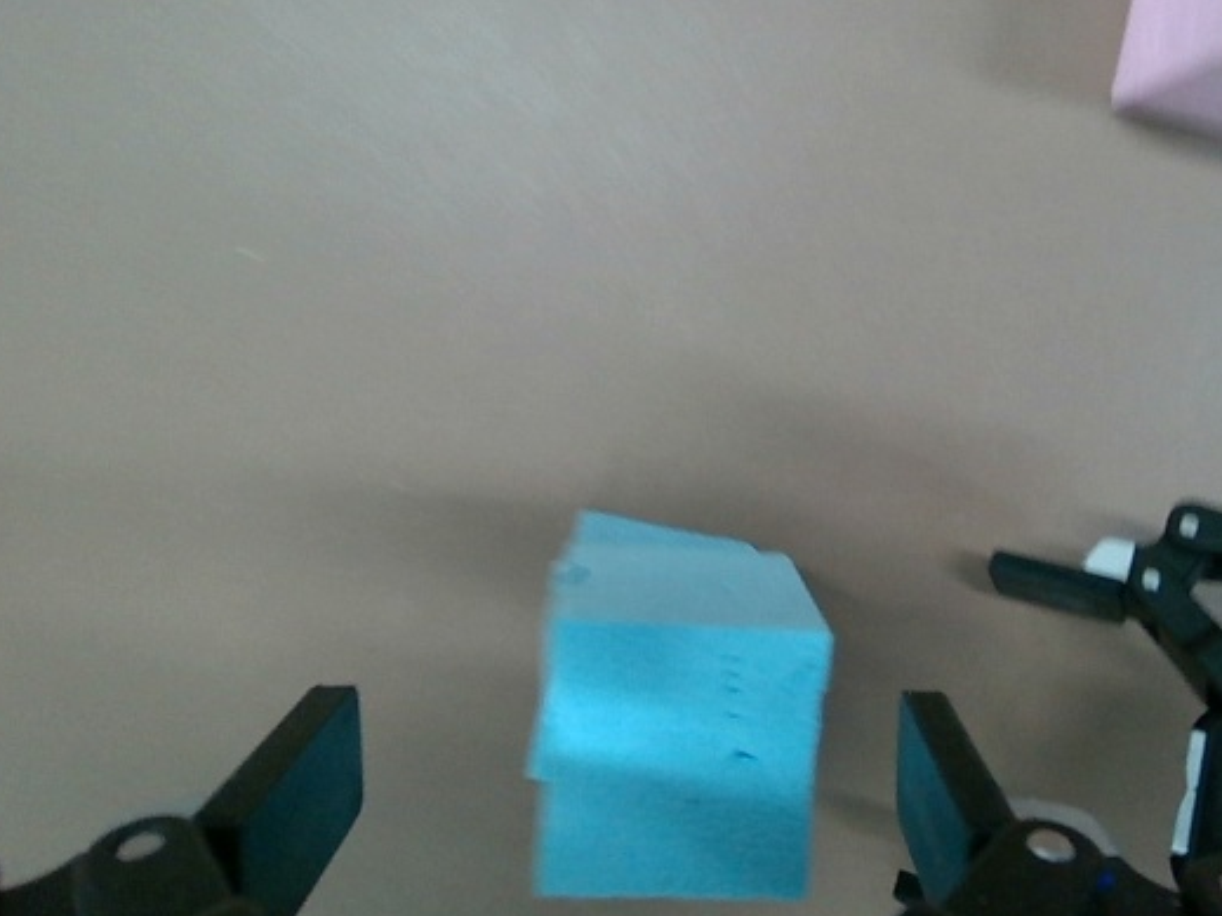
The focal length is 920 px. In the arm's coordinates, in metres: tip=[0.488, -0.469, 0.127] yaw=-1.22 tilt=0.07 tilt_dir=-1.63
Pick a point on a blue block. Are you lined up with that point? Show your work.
Blue block: at (674, 745)
Spot straight below the gripper: (632, 686)
Error right in the image ≈ 0.008 m
Error up in the image ≈ -0.011 m
Image right, in the arm's axes = (cos(yaw), sin(yaw)) = (cos(-1.22), sin(-1.22)) = (0.344, -0.939)
Image up, in the arm's axes = (-sin(yaw), cos(yaw)) = (0.939, 0.344)
Move = error right · image right + error up · image up = 0.008 · (0.344, -0.939) + (-0.011) · (0.939, 0.344) = (-0.008, -0.011) m
New position = tip + move = (0.488, -0.469) + (-0.008, -0.011) = (0.480, -0.480) m
Length of the move = √((-0.008)² + (-0.011)²) = 0.014 m
Lined up (within 0.02 m)? 0.014 < 0.02, so yes
